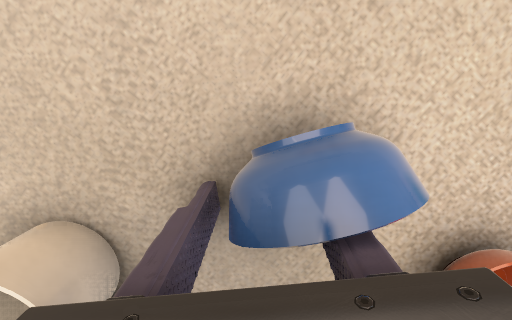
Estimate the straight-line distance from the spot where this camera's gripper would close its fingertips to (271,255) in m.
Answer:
0.059

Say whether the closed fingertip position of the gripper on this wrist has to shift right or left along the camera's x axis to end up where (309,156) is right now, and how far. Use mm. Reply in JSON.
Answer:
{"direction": "right", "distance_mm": 19}

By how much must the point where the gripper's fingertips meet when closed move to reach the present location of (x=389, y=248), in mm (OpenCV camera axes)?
(106, 50, 15)

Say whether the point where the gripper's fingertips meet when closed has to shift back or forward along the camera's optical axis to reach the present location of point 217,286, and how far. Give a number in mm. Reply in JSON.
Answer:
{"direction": "forward", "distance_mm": 24}

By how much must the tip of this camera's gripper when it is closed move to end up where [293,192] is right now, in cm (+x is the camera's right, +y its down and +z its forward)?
(1.2, -1.0, -9.5)

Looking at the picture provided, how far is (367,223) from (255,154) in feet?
0.221

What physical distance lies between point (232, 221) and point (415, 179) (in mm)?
89

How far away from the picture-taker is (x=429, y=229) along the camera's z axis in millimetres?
217

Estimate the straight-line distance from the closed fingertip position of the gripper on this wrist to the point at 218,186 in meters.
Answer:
0.033

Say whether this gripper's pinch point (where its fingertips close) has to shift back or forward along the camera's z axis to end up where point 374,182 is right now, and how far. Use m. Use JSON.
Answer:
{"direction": "back", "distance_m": 0.097}

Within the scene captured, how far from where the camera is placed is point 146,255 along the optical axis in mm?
117

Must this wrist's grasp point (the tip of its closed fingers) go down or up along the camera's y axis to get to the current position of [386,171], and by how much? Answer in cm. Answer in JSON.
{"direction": "up", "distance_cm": 1.8}

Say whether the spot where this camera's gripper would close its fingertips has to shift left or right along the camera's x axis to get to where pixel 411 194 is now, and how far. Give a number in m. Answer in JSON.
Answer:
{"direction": "right", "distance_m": 0.062}

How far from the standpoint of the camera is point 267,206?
0.382 ft

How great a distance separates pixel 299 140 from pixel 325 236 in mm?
47

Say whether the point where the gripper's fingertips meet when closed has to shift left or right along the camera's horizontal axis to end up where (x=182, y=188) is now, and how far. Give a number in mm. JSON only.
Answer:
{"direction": "left", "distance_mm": 61}

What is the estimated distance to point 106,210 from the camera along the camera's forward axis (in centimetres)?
21.3

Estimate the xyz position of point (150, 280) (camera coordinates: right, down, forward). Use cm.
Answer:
(-3.9, 4.4, 9.9)

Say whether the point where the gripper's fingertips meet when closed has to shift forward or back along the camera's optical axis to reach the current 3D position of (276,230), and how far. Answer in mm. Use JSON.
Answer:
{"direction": "back", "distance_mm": 95}

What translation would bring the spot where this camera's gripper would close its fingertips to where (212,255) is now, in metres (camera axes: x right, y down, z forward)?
(-0.040, 0.056, 0.017)
